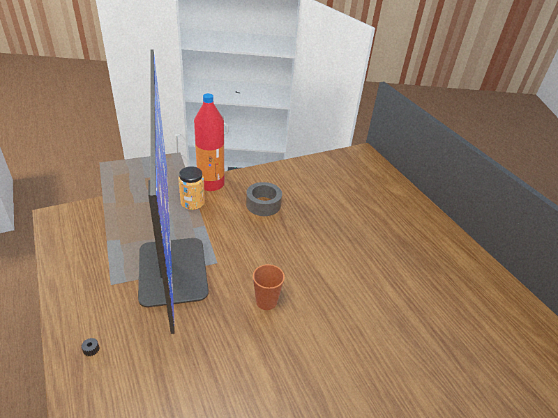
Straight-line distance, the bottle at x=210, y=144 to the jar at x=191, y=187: 0.5 ft.
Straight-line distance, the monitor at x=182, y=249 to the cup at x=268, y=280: 0.9 ft.
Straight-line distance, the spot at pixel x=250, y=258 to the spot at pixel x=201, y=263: 0.4 ft.
